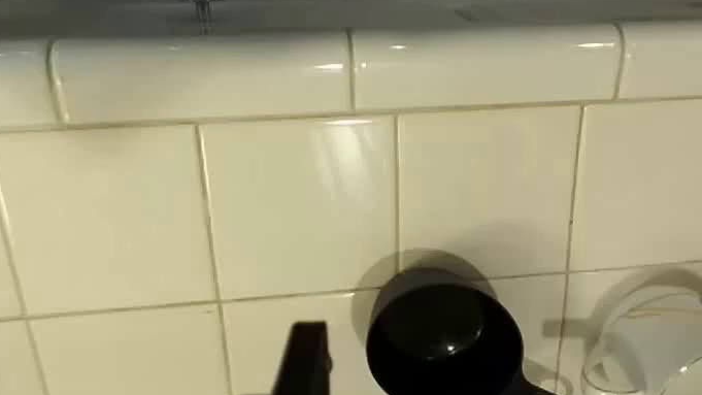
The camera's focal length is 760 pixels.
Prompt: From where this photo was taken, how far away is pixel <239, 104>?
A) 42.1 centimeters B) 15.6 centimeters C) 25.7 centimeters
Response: A

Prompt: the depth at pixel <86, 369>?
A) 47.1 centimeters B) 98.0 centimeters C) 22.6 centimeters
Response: A

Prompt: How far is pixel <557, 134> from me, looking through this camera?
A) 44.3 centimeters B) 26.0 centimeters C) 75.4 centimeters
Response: A

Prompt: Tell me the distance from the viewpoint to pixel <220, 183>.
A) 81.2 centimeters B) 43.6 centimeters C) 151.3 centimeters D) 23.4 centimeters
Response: B

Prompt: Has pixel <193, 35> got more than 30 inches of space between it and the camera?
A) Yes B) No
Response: B

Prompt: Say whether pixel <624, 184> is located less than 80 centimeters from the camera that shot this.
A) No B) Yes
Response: B

